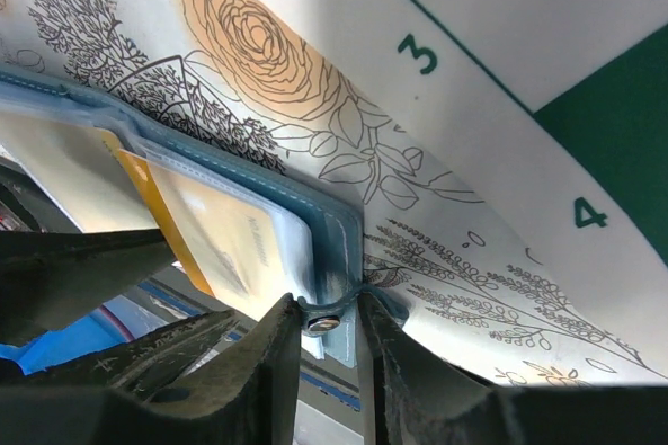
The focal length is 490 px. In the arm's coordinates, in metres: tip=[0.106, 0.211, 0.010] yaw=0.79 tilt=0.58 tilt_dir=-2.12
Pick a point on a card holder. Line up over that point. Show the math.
Card holder: at (331, 219)
Where the gripper would land: (328, 301)
Gap right in the picture ≈ -0.001 m
Gap up in the picture ≈ 0.037 m
Picture right, in the arm's axes = (cos(yaw), sin(yaw)) = (cos(0.79), sin(0.79)) = (0.704, 0.710)
Picture up, in the arm's axes = (-sin(yaw), cos(yaw)) = (-0.710, 0.704)
Move = gap right · picture right + gap up · picture up = -0.001 · (0.704, 0.710) + 0.037 · (-0.710, 0.704) = (-0.027, 0.025) m
Target = tip + move = (0.106, 0.211) + (-0.027, 0.025) = (0.079, 0.236) m
Distance to move = √((-0.027)² + 0.025²) = 0.037 m
Lined up before the move (within 0.02 m)? 0.037 ≥ 0.02, so no
